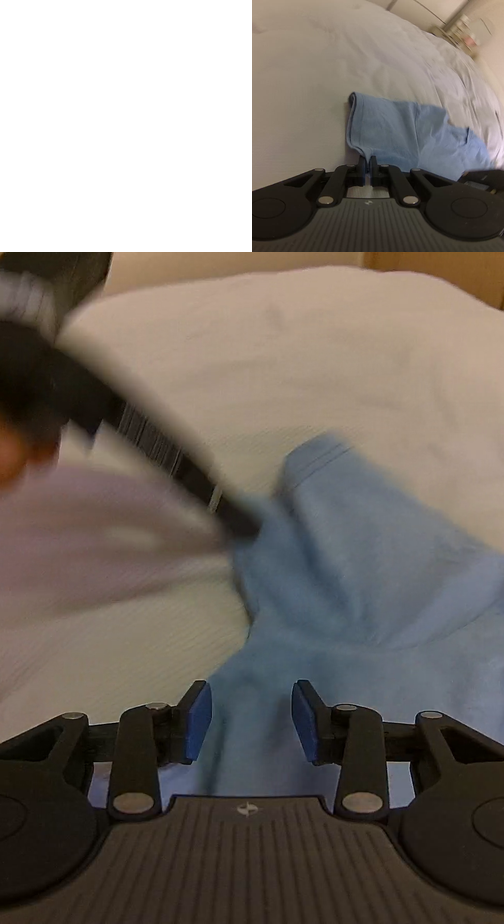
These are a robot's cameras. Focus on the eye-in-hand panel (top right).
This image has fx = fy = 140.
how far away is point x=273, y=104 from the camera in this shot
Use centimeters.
15.4

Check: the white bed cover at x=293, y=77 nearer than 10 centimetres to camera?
no

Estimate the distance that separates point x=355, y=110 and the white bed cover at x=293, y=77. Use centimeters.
11.1

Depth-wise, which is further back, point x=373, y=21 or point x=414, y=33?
point x=414, y=33

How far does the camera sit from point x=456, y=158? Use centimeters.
33.7

